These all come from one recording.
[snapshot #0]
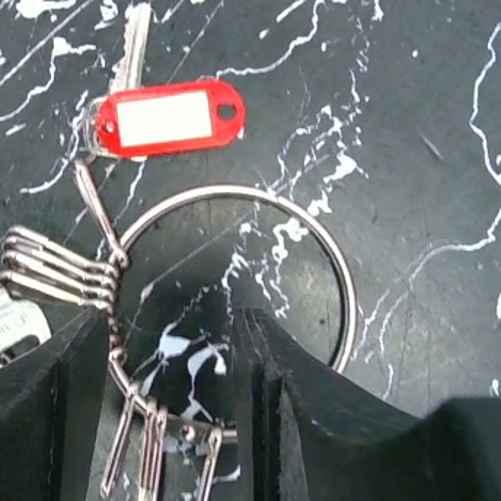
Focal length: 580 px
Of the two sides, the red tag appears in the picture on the left.
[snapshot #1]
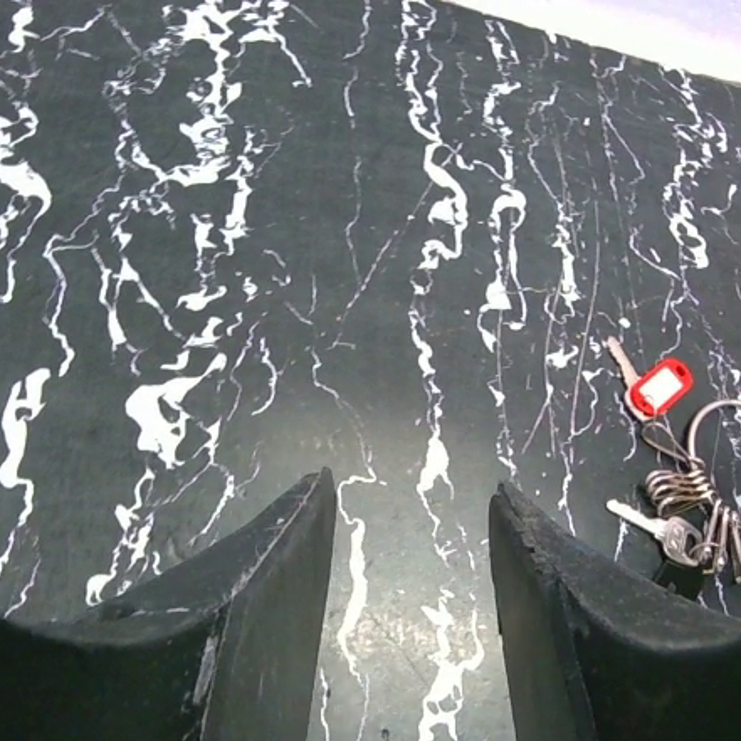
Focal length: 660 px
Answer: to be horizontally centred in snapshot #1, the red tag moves left.
